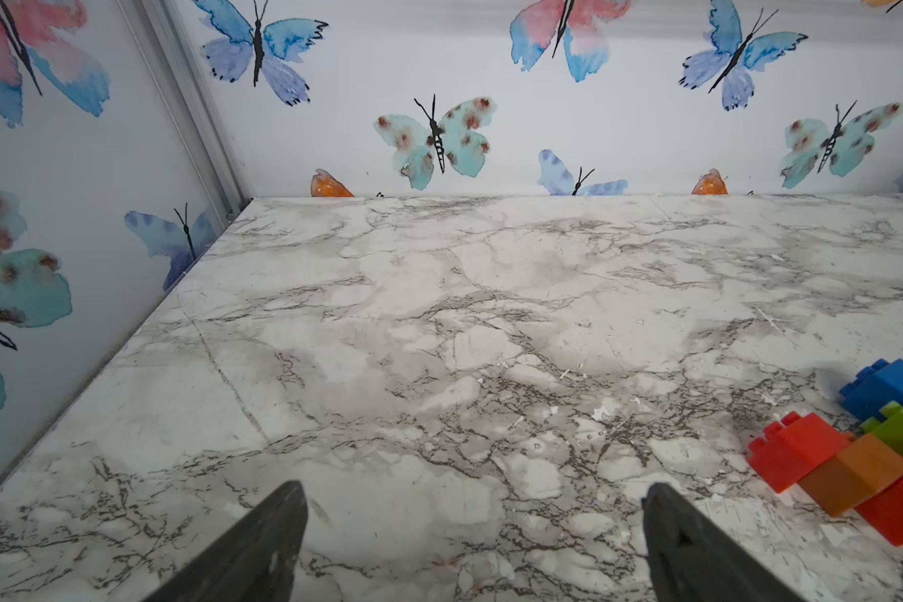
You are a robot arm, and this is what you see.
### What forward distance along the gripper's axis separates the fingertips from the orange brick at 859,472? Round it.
About 6 centimeters, forward only.

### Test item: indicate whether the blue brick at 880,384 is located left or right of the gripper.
Right, I think.

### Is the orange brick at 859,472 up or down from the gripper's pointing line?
Move down.

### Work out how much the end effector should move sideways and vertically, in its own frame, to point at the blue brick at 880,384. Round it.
You'd move 26 centimeters right and 6 centimeters down.

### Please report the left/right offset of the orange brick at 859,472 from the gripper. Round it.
That's 20 centimeters right.

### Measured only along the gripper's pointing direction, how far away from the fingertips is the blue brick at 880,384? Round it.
11 centimeters from the fingertips.

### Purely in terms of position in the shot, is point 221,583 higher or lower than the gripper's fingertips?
Point 221,583 is lower in the shot.

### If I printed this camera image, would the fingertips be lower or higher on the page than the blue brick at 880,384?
In the camera image, the fingertips appear lower than the blue brick at 880,384.

